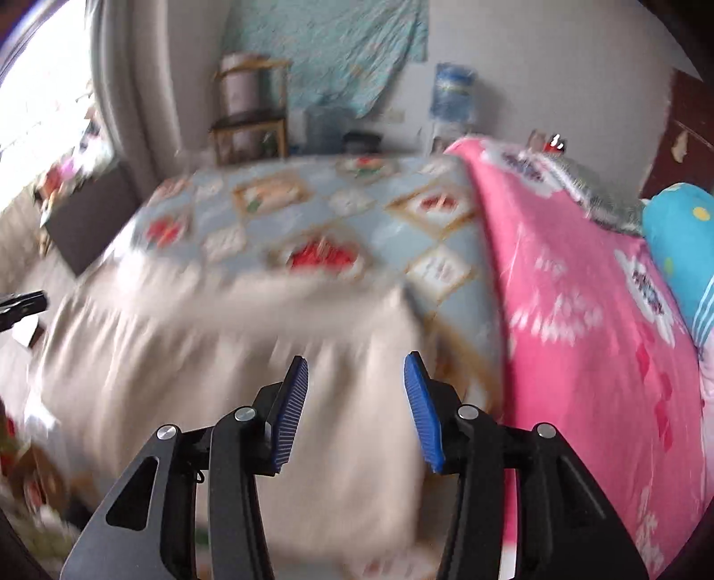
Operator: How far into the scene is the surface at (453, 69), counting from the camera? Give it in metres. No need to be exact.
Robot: Its depth is about 1.10 metres.
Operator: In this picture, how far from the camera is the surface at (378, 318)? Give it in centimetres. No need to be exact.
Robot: The camera is 26 centimetres from the surface at (378, 318).
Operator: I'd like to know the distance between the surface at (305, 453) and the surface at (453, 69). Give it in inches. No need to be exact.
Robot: roughly 70 inches
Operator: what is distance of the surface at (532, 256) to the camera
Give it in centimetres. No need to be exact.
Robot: It's about 32 centimetres away.
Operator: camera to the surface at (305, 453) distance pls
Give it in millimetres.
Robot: Maybe 171 millimetres.
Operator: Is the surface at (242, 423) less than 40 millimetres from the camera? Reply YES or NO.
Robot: NO
